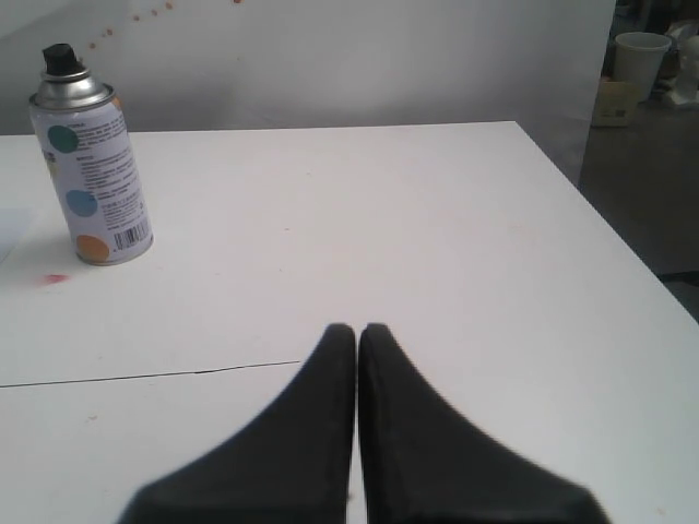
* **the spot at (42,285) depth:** 420 millimetres
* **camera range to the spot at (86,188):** 403 millimetres
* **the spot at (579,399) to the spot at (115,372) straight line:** 295 millimetres
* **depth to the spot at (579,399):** 338 millimetres
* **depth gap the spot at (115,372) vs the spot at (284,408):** 270 millimetres
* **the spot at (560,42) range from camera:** 696 millimetres
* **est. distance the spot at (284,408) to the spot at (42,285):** 409 millimetres
